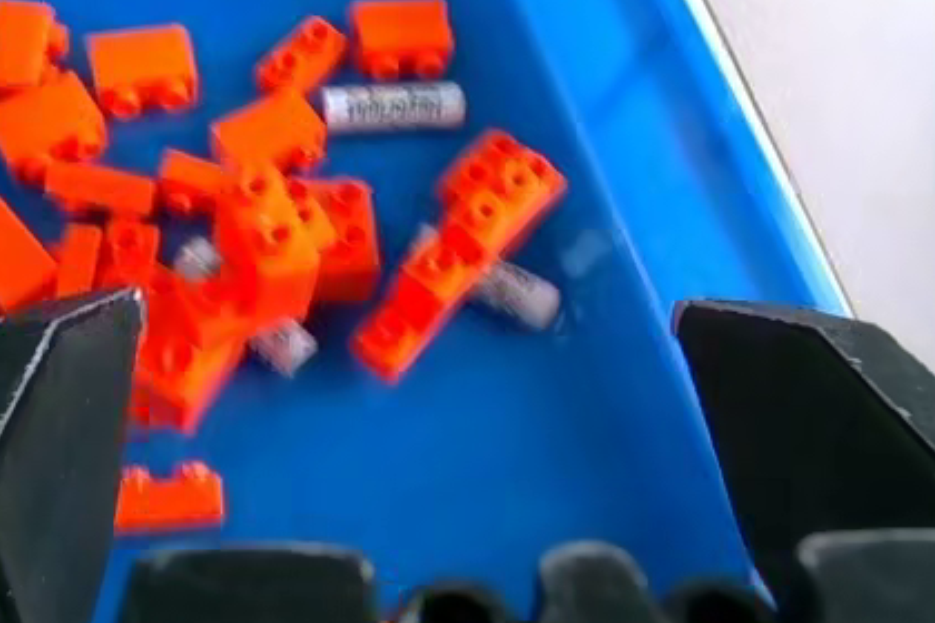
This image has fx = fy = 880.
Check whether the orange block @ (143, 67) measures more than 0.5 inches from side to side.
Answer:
Yes
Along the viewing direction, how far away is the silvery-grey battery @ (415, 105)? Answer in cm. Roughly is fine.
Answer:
Approximately 27 centimeters
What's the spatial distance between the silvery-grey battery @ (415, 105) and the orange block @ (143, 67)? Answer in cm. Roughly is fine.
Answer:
Approximately 8 centimeters
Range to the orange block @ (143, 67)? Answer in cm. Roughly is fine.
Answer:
Approximately 26 centimeters
